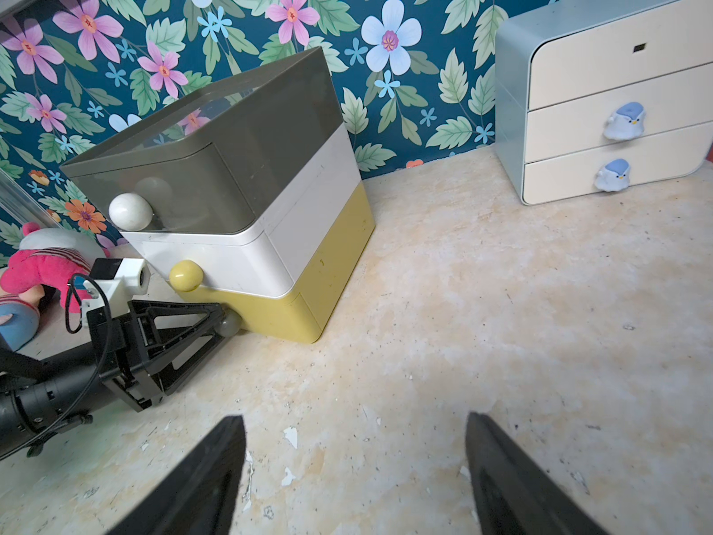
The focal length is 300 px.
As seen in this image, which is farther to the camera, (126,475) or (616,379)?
(126,475)

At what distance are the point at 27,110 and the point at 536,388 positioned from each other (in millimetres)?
879

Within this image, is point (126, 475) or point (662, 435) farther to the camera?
point (126, 475)

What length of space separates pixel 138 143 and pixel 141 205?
0.367 ft

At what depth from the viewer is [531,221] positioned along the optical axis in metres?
0.355

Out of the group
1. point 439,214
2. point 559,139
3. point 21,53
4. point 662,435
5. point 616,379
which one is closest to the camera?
point 662,435

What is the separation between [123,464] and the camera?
0.948 feet

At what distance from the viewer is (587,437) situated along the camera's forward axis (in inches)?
8.10

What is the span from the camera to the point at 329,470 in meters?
0.235

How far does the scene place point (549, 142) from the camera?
1.060ft

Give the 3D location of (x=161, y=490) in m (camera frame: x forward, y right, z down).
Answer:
(0.063, -0.041, 0.044)

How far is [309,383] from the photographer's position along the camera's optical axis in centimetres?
29.2

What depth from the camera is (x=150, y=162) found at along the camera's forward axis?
20.8 centimetres

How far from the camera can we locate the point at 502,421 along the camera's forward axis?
225mm

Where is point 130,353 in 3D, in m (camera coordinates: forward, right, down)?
(0.245, -0.189, 0.067)

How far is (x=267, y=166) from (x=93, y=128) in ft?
1.807

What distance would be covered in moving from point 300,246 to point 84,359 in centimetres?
20.1
